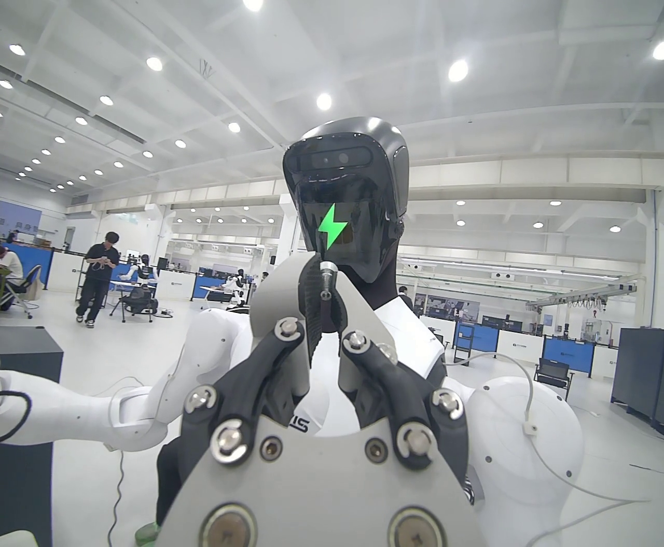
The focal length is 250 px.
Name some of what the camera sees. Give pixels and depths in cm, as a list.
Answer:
- blue partition screens (486,339): 624.2 cm

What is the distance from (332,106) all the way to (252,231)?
418.7 cm

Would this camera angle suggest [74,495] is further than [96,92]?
No

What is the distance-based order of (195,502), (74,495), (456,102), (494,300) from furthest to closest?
1. (494,300)
2. (456,102)
3. (74,495)
4. (195,502)

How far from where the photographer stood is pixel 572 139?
3998 mm

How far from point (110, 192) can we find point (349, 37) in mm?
7999

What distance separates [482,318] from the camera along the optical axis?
6876 millimetres

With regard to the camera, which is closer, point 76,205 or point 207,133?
point 207,133

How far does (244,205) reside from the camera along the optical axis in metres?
7.18

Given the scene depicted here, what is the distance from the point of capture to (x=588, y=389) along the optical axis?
453.0cm

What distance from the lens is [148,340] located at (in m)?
3.90

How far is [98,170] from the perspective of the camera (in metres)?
6.95

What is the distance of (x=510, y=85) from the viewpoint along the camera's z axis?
337.1 centimetres

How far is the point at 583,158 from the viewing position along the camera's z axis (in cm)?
421.3

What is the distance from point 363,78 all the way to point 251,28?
67.69 inches

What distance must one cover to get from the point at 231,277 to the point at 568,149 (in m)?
8.06

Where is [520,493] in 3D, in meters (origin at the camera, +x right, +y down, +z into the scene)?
(0.190, 0.210, 0.216)

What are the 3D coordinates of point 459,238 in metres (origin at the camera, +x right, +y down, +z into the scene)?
(3.772, -1.045, 6.770)
